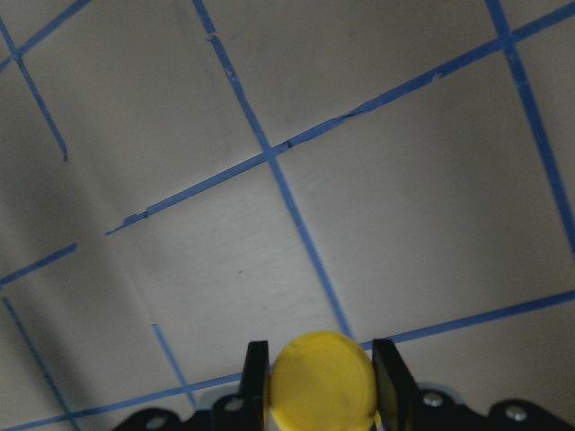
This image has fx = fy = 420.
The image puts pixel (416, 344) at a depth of 45.4 cm.
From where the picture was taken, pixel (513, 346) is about 42.3 cm away.
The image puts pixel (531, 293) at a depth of 40.4 cm.
